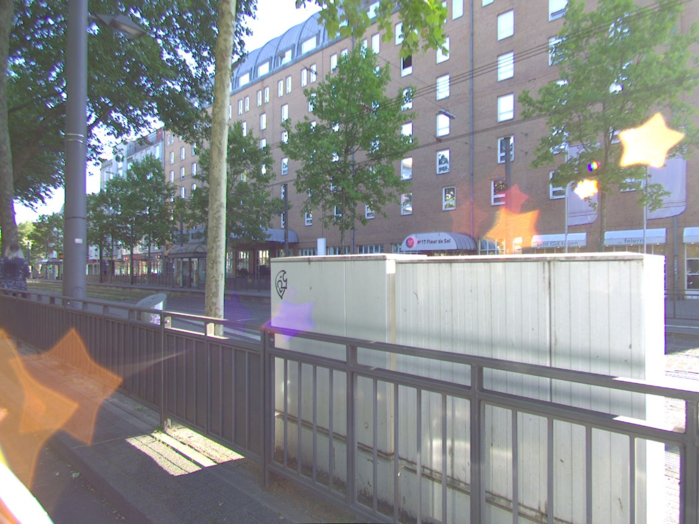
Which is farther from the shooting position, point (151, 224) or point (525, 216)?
point (151, 224)

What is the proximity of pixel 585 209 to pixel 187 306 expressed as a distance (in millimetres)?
19960

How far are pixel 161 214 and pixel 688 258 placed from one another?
37.6m

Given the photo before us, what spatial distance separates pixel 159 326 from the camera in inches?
226

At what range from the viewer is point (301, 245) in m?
43.7

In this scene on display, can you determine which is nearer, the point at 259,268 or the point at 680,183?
the point at 680,183

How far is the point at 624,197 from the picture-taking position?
80.8 ft

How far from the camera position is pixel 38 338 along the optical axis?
6.61 meters

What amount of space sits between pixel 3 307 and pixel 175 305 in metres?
13.7

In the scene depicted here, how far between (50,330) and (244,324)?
7365 mm

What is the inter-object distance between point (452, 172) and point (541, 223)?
755 cm

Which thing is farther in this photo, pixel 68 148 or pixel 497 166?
pixel 497 166

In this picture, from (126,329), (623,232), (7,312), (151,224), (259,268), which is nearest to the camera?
(7,312)

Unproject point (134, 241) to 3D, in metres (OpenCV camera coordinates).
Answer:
(-22.52, -2.11, 45.50)

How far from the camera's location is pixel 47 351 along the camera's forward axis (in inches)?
241

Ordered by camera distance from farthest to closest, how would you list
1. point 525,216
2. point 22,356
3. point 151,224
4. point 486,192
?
point 151,224 → point 486,192 → point 525,216 → point 22,356

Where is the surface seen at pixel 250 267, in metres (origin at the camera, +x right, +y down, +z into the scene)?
(-11.22, 0.61, 49.45)

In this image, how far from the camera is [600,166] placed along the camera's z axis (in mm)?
12323

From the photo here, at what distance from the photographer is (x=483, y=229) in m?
30.4

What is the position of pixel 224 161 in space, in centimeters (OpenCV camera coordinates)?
(-121, -95, 423)

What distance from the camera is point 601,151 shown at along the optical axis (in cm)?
1300

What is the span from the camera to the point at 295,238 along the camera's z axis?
4404 centimetres

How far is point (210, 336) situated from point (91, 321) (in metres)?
4.87
